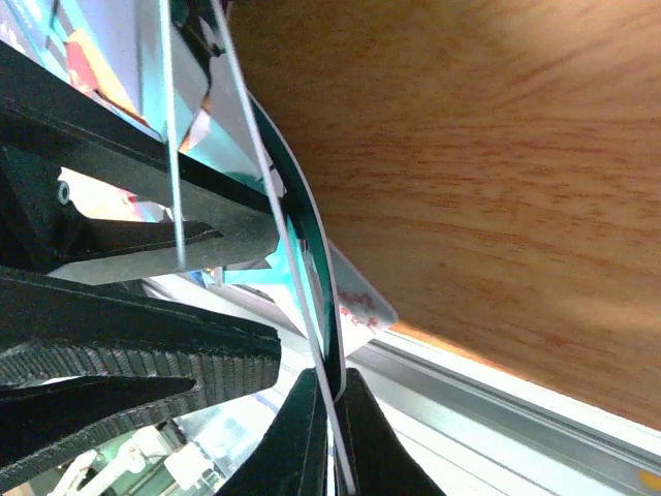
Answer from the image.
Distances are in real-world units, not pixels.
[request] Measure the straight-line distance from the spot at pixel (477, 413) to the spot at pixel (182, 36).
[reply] 12.7 centimeters
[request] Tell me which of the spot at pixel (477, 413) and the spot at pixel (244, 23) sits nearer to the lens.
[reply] The spot at pixel (244, 23)
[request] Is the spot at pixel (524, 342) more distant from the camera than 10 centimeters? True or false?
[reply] False
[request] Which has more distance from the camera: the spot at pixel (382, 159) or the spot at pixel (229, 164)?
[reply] The spot at pixel (229, 164)
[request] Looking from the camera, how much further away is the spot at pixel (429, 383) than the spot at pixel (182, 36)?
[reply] 2.7 centimeters
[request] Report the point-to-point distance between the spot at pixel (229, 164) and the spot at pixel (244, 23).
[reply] 3.9 centimeters
